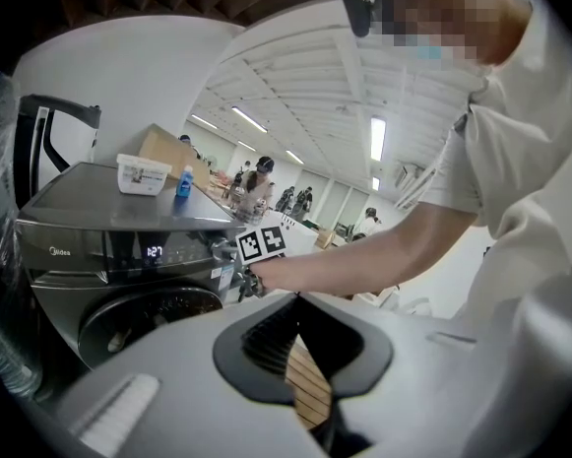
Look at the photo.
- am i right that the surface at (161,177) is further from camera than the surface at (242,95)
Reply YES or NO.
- NO
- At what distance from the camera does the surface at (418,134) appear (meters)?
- 1.46m or so.
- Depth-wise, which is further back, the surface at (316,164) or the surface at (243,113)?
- The surface at (316,164).
